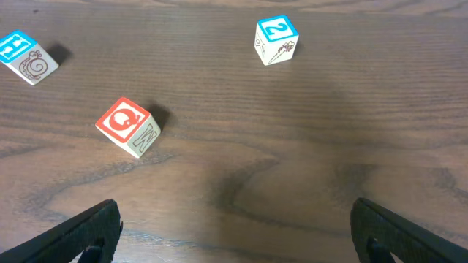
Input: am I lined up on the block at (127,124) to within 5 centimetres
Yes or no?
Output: No.
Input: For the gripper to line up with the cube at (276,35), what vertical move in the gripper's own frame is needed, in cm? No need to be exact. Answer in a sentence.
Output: The gripper's vertical error to the cube at (276,35), expressed in its own frame, is 6 centimetres up.
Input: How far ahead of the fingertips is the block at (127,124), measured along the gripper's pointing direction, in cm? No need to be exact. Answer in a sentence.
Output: The approach depth from the fingertips to the block at (127,124) is about 9 centimetres.
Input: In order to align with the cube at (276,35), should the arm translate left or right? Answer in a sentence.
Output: For alignment with the cube at (276,35), the direction of travel is right.
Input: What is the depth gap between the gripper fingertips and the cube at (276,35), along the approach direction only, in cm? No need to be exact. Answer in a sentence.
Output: Moving straight along its axis, the tool tip reaches the level of the cube at (276,35) after 15 centimetres.
